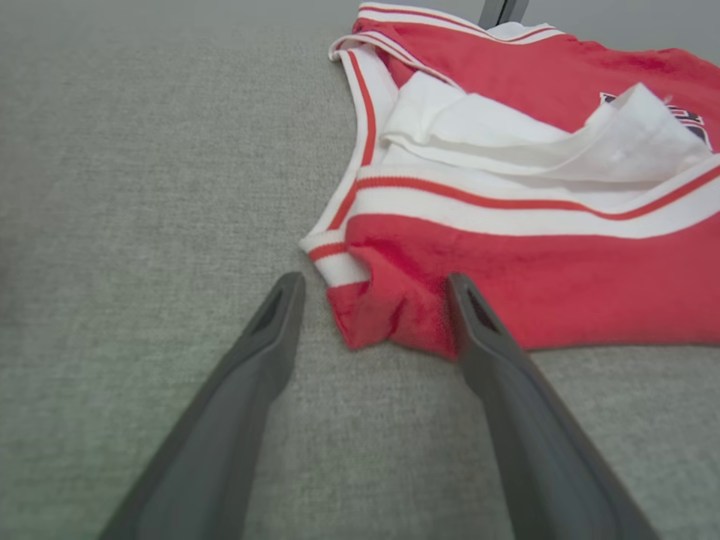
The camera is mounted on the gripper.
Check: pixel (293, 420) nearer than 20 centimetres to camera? yes
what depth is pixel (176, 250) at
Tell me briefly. 10.8 centimetres from the camera.
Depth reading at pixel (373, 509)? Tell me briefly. 7.7 centimetres, roughly.
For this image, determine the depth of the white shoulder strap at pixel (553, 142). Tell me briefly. 12.8 centimetres, roughly.
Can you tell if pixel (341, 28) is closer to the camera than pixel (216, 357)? no
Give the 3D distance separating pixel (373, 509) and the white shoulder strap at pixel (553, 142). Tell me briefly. They're about 12.9 centimetres apart.
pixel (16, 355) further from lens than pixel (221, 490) yes
